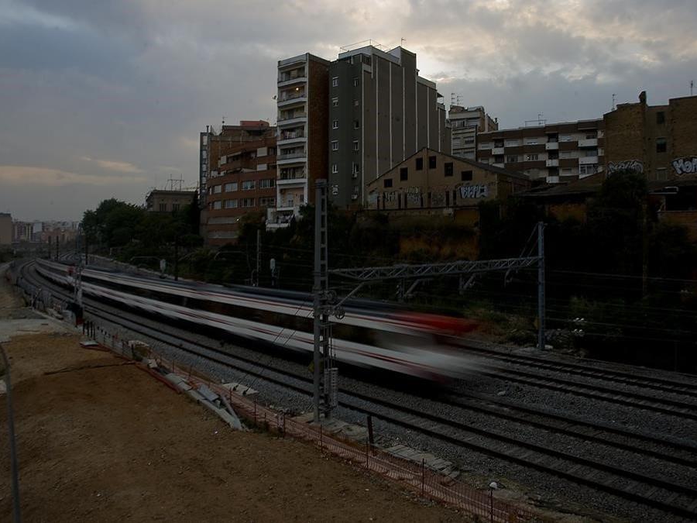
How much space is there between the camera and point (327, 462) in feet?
39.2

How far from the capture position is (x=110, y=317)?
37904 mm

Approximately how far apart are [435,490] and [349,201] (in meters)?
40.9

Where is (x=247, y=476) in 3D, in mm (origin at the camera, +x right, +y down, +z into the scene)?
(-2060, 4383, 11438)

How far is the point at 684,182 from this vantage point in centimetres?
3193

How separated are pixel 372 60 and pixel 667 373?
38825mm

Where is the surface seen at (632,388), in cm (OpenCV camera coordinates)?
(900, 402, 1739)

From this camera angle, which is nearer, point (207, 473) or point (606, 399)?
point (207, 473)

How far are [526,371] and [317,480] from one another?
36.9 ft

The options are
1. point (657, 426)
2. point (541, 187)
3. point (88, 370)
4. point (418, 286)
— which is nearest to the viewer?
point (657, 426)

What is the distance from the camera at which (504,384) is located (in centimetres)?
1796

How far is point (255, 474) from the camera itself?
452 inches

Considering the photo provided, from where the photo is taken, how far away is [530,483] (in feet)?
36.0

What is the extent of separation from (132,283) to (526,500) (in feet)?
108

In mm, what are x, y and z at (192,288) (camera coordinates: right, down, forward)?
(-8335, 1447, 30028)

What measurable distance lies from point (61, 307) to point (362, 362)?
32.6 metres

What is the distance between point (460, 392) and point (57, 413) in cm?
1212

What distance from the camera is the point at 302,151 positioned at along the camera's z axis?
5104 cm

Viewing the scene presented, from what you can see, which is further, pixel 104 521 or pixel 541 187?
pixel 541 187

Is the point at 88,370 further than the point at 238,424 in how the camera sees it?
Yes

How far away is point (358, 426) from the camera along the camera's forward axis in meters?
14.6

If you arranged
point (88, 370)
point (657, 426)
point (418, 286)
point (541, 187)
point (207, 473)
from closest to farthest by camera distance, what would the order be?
1. point (207, 473)
2. point (657, 426)
3. point (88, 370)
4. point (418, 286)
5. point (541, 187)

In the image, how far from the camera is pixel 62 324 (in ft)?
113
